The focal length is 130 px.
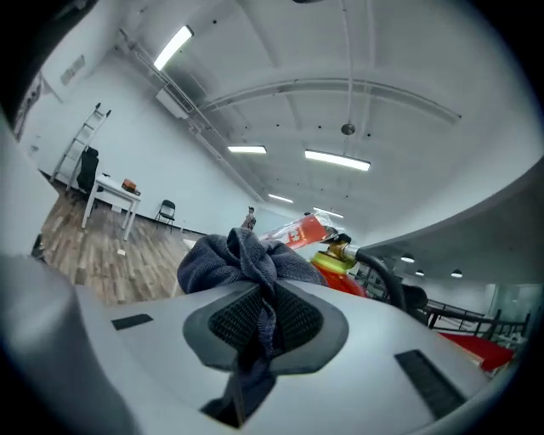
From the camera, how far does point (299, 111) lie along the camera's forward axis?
2279mm

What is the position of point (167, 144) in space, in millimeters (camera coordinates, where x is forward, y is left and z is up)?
(2774, 2918, 2012)

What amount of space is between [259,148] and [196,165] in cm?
242.3

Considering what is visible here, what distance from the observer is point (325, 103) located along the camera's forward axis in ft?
6.040

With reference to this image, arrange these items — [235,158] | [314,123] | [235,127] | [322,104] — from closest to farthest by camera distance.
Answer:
[322,104] < [314,123] < [235,127] < [235,158]

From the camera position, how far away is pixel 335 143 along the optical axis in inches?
105.26

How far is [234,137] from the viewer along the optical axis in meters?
4.027

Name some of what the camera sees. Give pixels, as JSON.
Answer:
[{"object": "cloth", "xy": [242, 259]}]

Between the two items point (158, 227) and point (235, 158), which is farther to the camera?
point (235, 158)

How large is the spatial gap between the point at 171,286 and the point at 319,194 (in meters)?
5.796

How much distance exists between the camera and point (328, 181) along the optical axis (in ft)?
14.097

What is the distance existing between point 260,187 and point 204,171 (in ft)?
9.064

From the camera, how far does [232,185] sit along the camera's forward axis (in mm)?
5419

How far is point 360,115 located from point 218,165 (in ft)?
15.135

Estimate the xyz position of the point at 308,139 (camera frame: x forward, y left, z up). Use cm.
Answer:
(295.8, -97.2, 196.5)

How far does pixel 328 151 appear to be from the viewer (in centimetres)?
303.6

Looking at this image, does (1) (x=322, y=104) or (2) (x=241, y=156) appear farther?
(2) (x=241, y=156)

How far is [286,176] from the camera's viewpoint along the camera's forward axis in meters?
5.298
